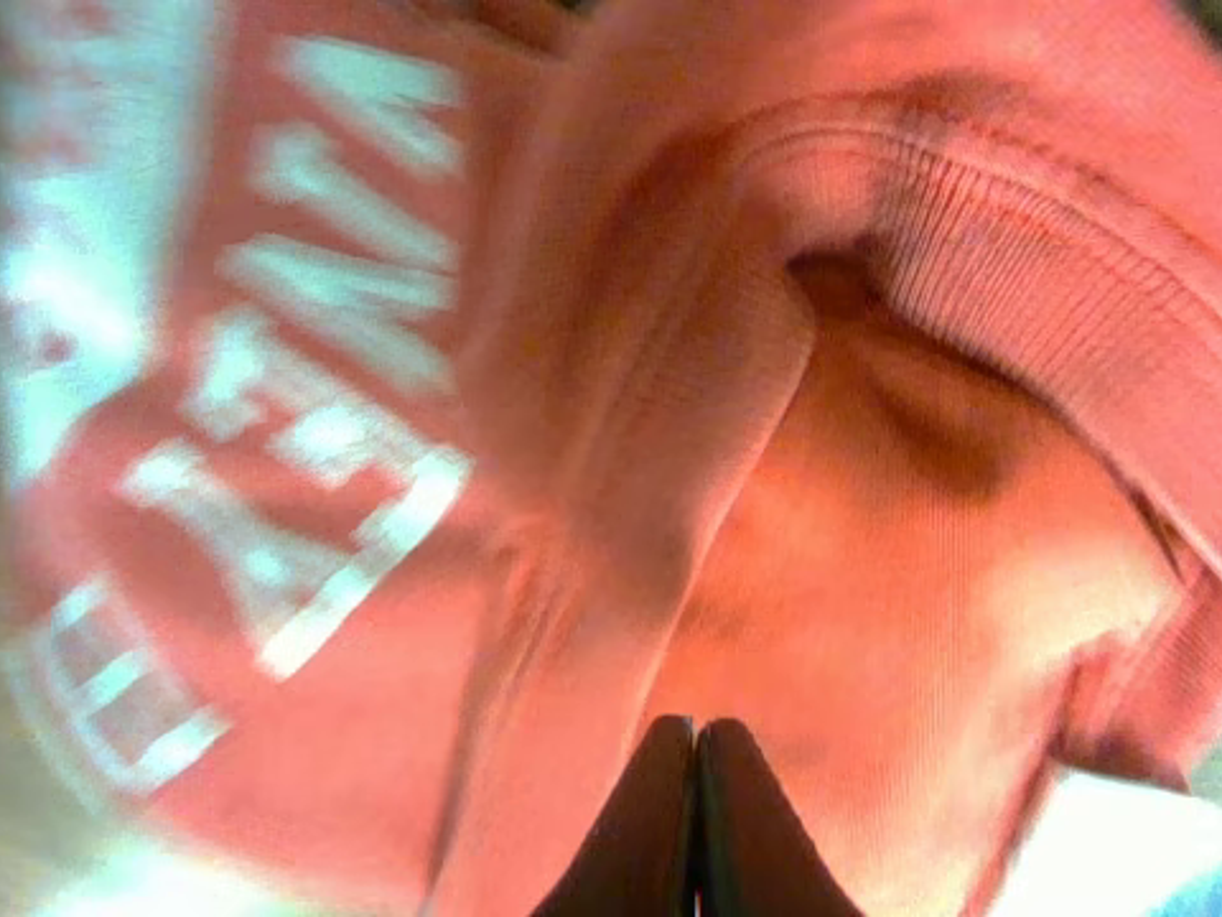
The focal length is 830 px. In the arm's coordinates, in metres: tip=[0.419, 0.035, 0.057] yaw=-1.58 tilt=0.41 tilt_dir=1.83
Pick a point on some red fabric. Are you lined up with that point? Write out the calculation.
Red fabric: pixel (856, 459)
Going straight down, the gripper lands at: (828, 503)
Error right in the picture ~ 0.003 m
Error up in the picture ~ 0.006 m
Picture right, in the arm's axes = (cos(yaw), sin(yaw)) = (cos(-1.58), sin(-1.58)) = (-0.009, -1.000)
Picture up, in the arm's axes = (-sin(yaw), cos(yaw)) = (1.000, -0.009)
Move = error right * picture right + error up * picture up = 0.003 * (-0.009, -1.000) + 0.006 * (1.000, -0.009) = (0.006, -0.003) m
New position = tip + move = (0.419, 0.035) + (0.006, -0.003) = (0.425, 0.032) m
Length of the move = sqrt(0.006**2 + (-0.003)**2) = 0.007 m
Lined up (within 0.02 m)? 0.007 < 0.02, so yes
